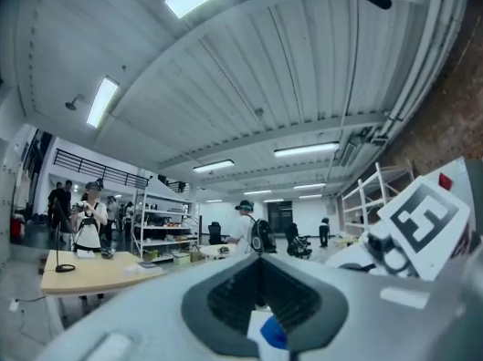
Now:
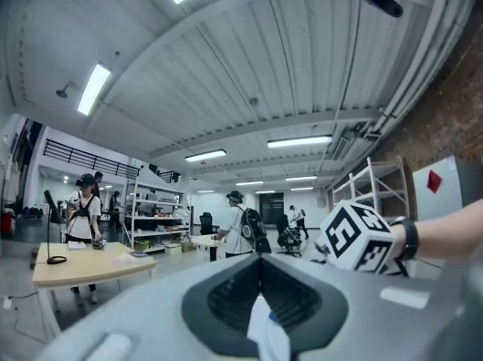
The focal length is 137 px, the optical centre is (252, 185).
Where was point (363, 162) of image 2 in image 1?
[372, 168]
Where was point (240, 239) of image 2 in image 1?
[249, 250]
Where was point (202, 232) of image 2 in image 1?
[210, 241]
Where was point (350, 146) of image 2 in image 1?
[357, 151]
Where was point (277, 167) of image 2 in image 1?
[284, 175]
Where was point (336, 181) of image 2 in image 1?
[345, 188]
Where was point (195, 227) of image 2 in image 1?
[204, 236]
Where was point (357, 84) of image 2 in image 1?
[361, 89]
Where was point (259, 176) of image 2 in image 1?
[267, 185]
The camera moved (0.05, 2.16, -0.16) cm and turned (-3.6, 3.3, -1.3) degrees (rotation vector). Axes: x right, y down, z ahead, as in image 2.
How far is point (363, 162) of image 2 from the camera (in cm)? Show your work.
Same point in image 1: (372, 168)
Lens distortion: too large to triangulate
Depth by eye ≈ 296.7 cm
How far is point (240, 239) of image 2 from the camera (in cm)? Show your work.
Same point in image 1: (249, 250)
Lens distortion: small
With the camera's turn undone = (249, 250) rotated by (3.6, -3.3, 1.3) degrees = (240, 240)
Parallax in y = 240 - 239 = 1 px, too small to triangulate
Depth by eye ≈ 161.0 cm
